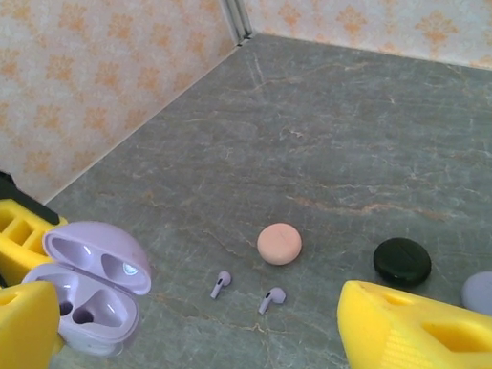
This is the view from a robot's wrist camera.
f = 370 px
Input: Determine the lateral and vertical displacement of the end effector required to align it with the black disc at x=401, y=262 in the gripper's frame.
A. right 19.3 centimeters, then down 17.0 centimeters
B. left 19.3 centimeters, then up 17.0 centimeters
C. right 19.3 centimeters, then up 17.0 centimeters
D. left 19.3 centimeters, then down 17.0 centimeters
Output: A.
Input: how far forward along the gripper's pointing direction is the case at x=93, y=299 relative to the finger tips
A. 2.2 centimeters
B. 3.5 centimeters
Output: B.
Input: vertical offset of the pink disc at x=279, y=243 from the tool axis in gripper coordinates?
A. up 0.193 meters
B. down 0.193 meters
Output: B.
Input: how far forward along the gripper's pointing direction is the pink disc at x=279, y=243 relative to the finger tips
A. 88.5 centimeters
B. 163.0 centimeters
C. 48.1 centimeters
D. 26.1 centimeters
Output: D.
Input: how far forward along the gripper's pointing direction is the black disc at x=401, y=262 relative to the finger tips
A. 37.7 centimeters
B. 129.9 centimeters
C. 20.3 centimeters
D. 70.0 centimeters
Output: C.
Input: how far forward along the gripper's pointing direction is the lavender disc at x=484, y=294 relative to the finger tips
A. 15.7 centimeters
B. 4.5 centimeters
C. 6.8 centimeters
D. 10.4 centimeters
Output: A.
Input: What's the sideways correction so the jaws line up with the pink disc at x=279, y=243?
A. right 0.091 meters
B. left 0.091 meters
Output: A.
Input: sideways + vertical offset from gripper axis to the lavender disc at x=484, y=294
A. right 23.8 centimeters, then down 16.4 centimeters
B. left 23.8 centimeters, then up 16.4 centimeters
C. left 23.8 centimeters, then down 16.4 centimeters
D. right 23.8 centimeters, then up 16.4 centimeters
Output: A.
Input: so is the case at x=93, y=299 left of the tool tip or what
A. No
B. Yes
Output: B.
